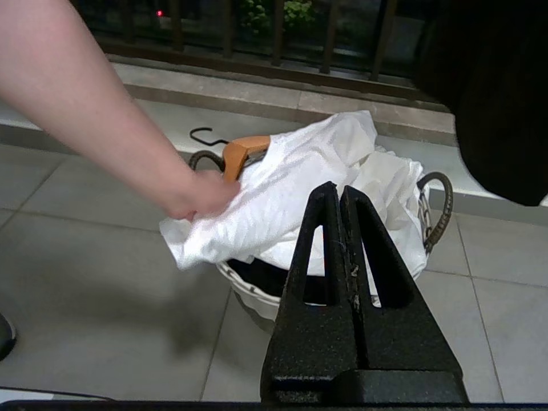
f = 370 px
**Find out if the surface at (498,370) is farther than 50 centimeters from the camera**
Yes.

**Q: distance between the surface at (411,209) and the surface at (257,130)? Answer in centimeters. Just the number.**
54.9

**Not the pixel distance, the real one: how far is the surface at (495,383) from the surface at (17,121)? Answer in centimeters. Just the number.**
140.2

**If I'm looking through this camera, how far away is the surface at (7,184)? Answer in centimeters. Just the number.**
108.0

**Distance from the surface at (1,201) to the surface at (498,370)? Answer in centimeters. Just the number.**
126.9

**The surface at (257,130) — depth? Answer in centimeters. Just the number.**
101.7

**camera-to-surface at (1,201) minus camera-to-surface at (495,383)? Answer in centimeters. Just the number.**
31.2

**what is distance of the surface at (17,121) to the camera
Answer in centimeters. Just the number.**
113.8

